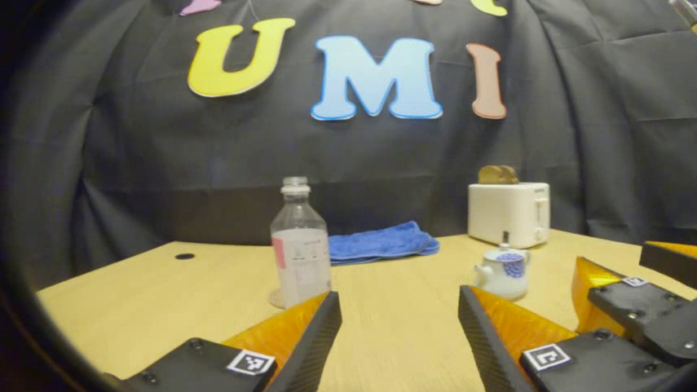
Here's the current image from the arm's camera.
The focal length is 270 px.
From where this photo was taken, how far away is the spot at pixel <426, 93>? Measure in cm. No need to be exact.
Its depth is about 73 centimetres.
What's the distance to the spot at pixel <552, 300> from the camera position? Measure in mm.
The depth is 252 millimetres.
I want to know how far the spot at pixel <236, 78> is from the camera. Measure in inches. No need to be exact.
Its depth is about 28 inches.
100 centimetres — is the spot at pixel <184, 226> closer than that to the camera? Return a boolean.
True
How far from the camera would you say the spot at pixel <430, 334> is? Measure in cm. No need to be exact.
26 centimetres, roughly.
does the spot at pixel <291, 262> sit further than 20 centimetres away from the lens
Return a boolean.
True
